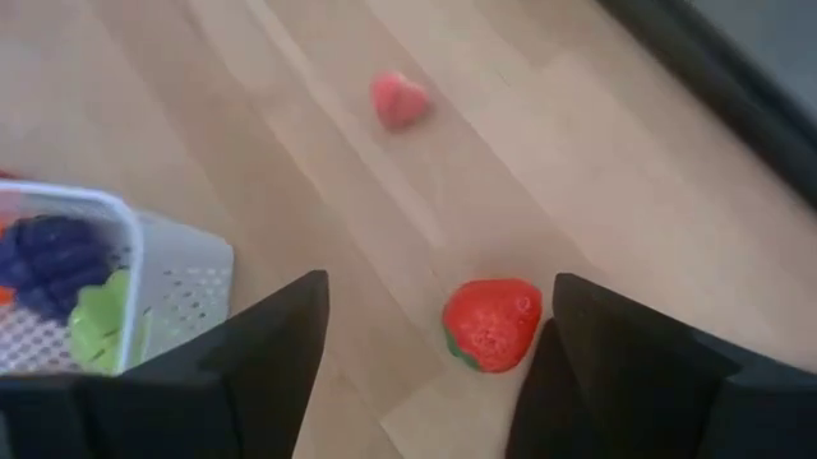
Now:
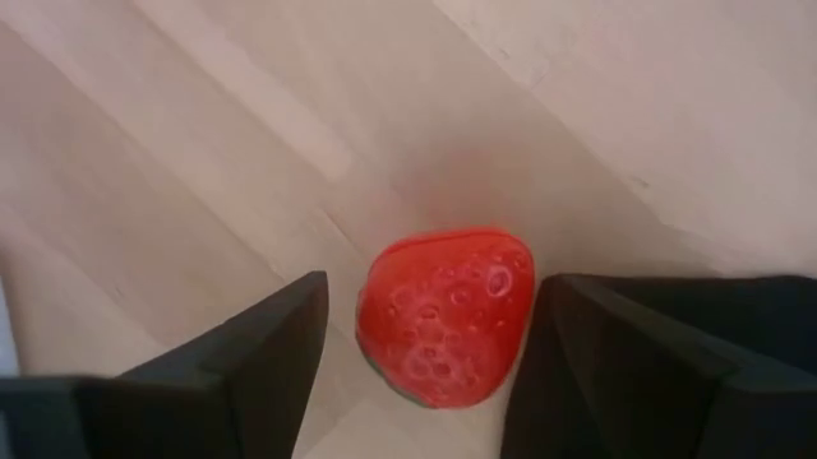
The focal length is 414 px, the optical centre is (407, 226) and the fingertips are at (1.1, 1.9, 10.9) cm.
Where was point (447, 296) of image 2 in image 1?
[496, 307]
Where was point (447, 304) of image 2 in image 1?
[495, 310]
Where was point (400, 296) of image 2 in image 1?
[474, 301]
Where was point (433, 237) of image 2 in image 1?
[489, 280]
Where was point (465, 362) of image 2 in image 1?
[502, 340]
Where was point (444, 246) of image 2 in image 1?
[495, 284]
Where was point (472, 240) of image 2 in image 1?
[510, 283]
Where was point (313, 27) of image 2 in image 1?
[441, 170]
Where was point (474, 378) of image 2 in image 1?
[506, 349]
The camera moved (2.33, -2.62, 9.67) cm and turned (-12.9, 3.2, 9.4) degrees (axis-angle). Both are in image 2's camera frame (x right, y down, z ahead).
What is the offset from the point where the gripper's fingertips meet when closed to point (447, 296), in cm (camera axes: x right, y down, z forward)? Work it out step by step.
Same point in image 1: (496, 307)
Lens distortion: small
Without the rotation = (496, 307) rotated by (12.9, -3.2, -9.4) degrees = (475, 200)
Disparity in y = 200 − 296 = -96 px
Pixels from centre = 200 − 226 = -26 px
Depth = (focal length × move down − pixels from centre × move ahead) ÷ disparity = (414 × (-2.62) − (-26) × 9.67) ÷ (-96) = (-1084.68 − (-251.42)) ÷ (-96) = -833.26 ÷ (-96) = 8.7 cm
Right of the camera = (x − centre x) × depth ÷ focal length = (447 − 407) × 8.7 ÷ 414 = 0.8 cm
Down from the camera = (y − centre y) × depth ÷ focal length = (296 − 226) × 8.7 ÷ 414 = 1.5 cm
Offset = (right, down, depth) − fingertips = (0.8, 1.5, 8.7) − (1.1, 1.9, 10.9) = (-0.3, -0.4, -2.2) cm
Between the fingers? maybe
